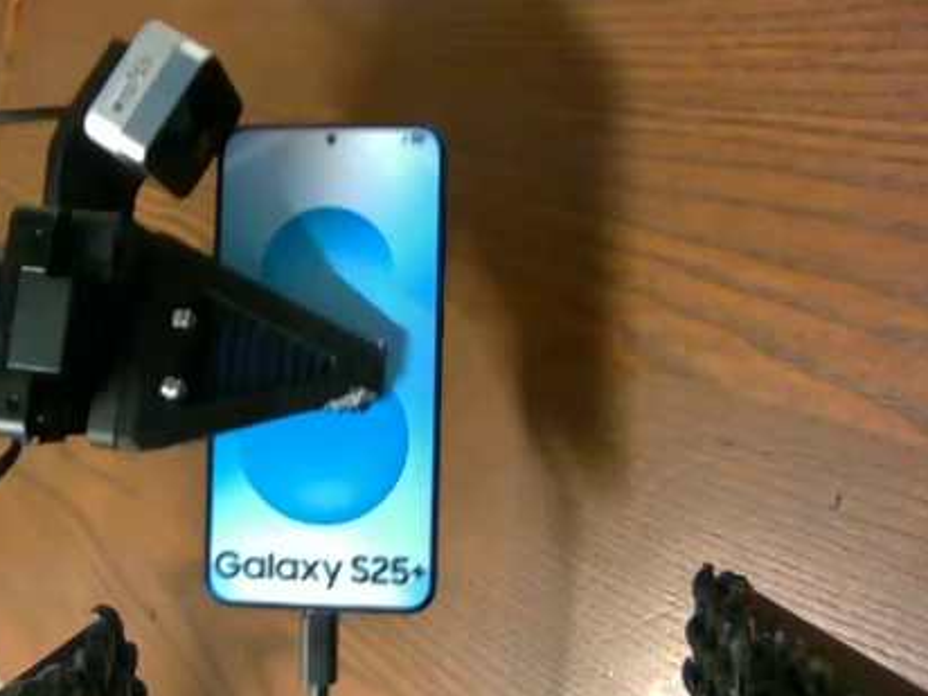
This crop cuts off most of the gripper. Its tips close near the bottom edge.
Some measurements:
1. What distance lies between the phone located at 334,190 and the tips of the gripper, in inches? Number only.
6.7
